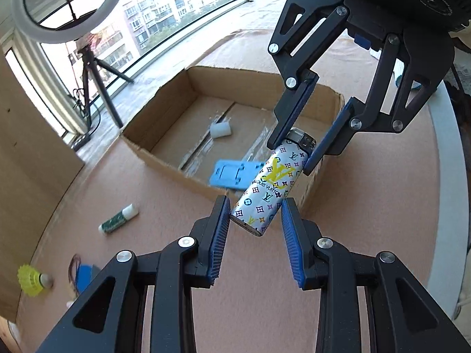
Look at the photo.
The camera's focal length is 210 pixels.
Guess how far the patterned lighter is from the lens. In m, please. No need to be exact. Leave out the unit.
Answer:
0.12
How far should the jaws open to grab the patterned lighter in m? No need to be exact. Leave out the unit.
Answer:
0.02
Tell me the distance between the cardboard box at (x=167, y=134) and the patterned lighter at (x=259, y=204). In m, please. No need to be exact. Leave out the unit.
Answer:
0.25
